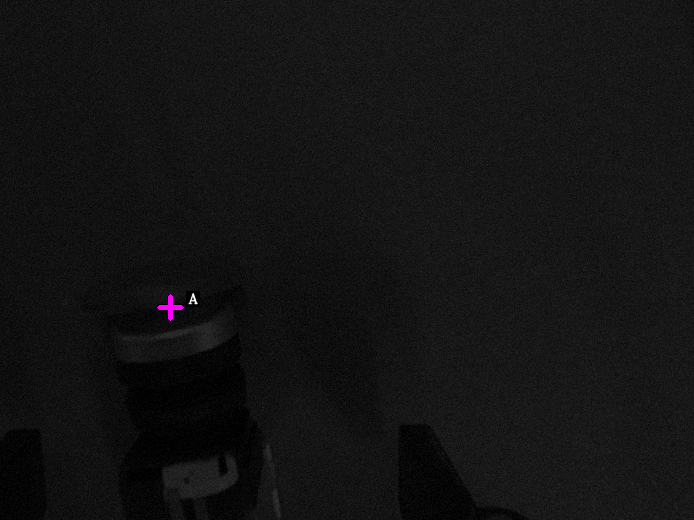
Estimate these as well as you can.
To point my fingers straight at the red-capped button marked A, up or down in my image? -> up
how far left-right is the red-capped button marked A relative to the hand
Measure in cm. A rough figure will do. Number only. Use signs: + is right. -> -1
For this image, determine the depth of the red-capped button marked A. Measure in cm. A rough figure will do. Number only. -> 13
